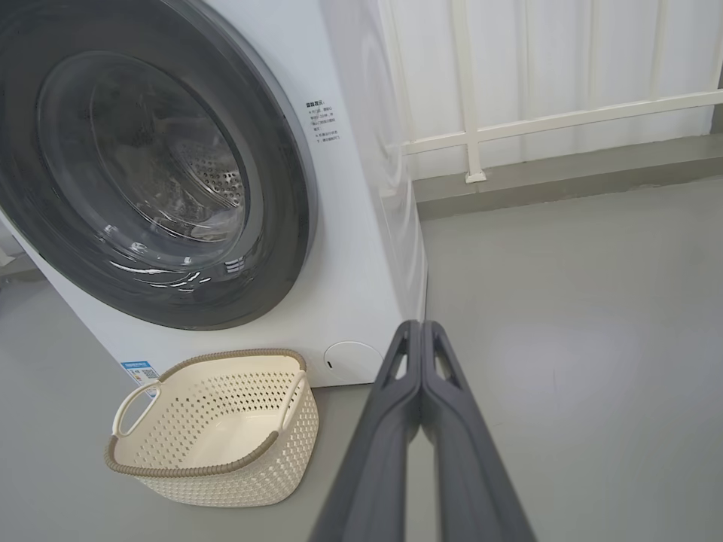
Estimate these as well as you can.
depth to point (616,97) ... 105.1 cm
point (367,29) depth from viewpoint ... 55.2 cm
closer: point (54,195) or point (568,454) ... point (568,454)
